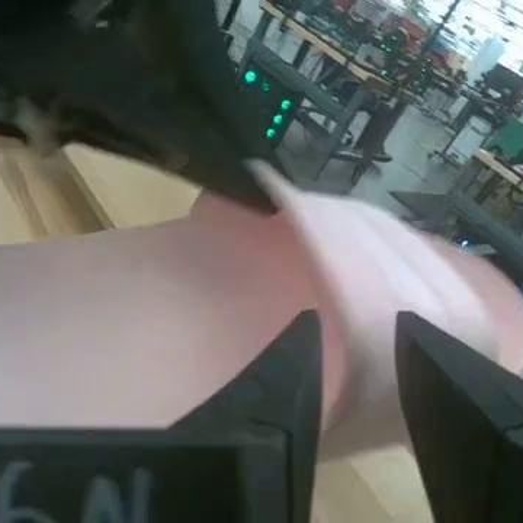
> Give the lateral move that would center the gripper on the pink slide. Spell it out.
Eight centimetres left
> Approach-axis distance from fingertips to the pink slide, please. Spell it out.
Three centimetres
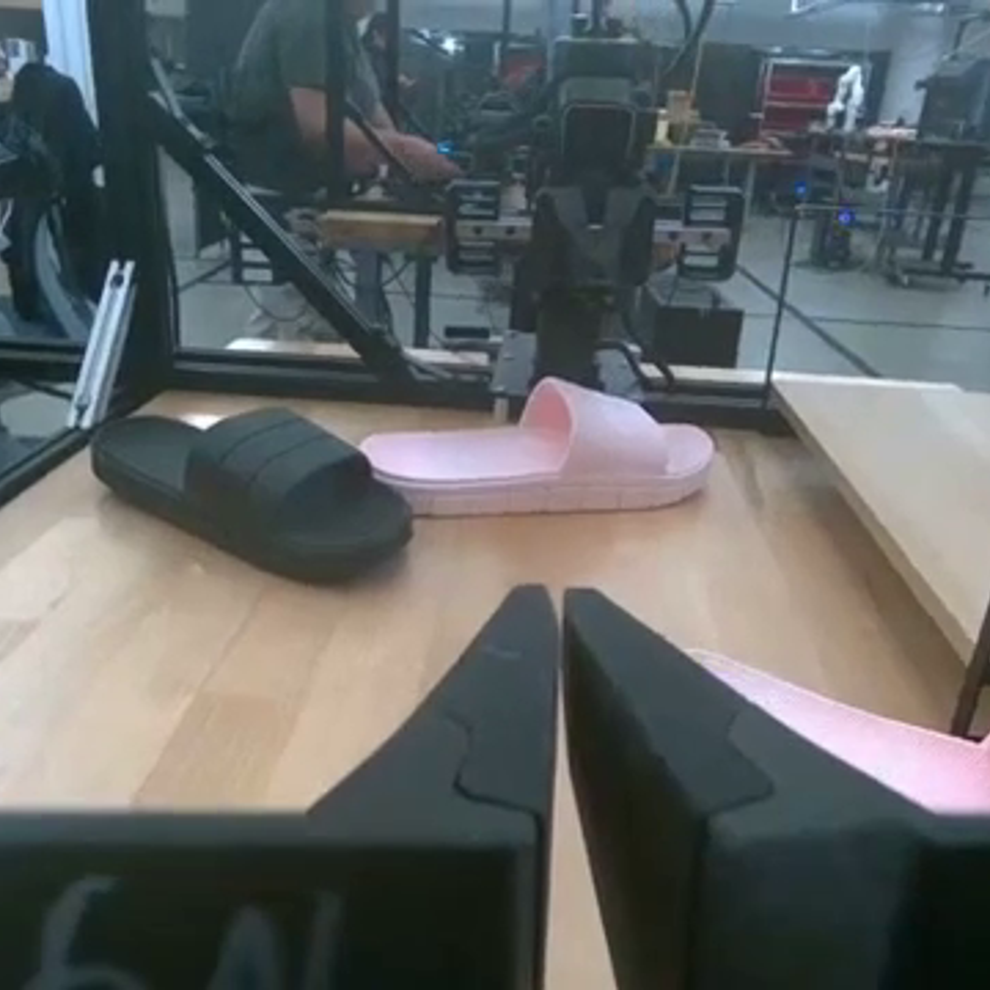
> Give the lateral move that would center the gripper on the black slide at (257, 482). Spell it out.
Thirteen centimetres left
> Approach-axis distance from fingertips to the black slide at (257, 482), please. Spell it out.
Thirty-five centimetres
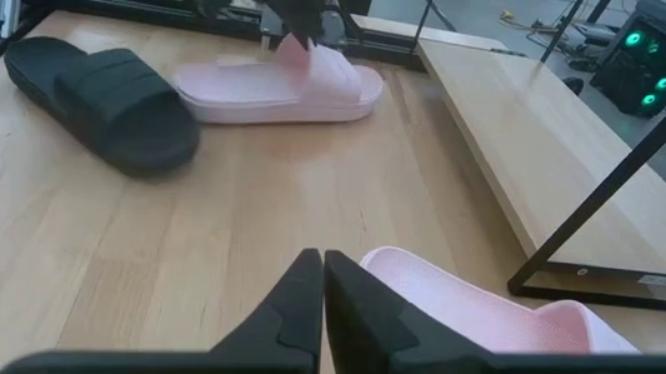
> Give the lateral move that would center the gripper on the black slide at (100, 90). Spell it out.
Seventeen centimetres left
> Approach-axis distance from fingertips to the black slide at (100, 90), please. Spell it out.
Twenty-six centimetres
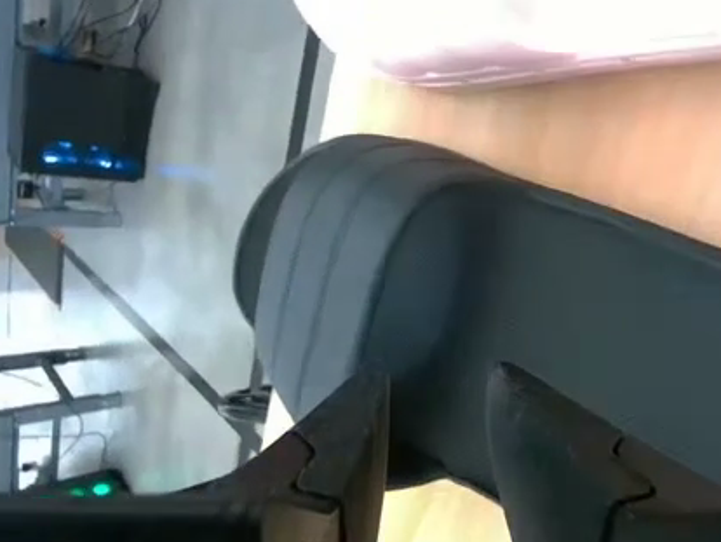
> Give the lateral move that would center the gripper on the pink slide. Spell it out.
Three centimetres right
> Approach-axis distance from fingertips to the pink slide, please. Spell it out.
Five centimetres
